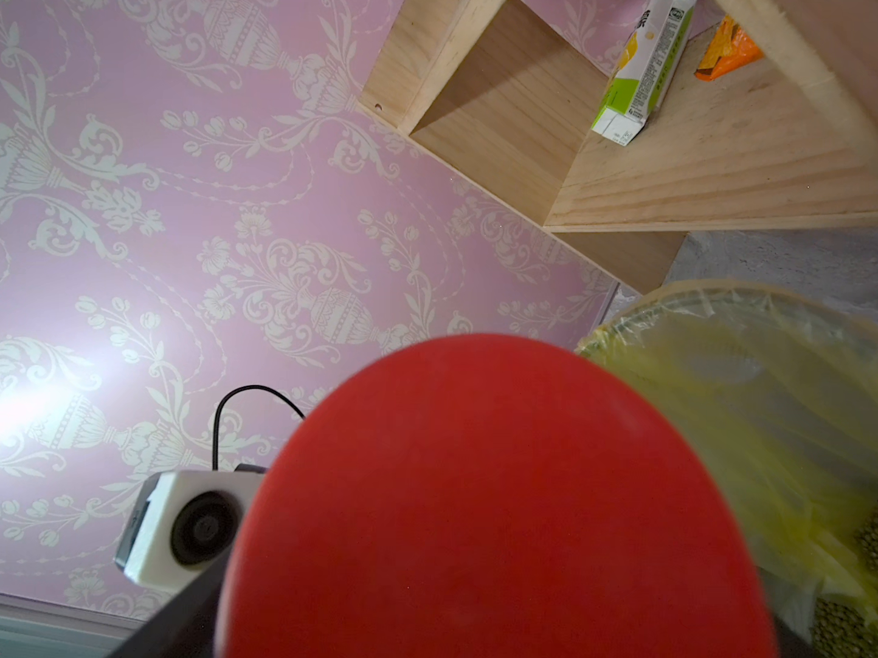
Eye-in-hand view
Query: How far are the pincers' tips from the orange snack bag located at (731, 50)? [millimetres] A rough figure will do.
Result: The orange snack bag sits 379 mm from the gripper's fingertips.
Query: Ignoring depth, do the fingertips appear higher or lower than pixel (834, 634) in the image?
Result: In the image, the fingertips appear higher than pixel (834, 634).
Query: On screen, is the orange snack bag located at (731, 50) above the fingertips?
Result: Yes.
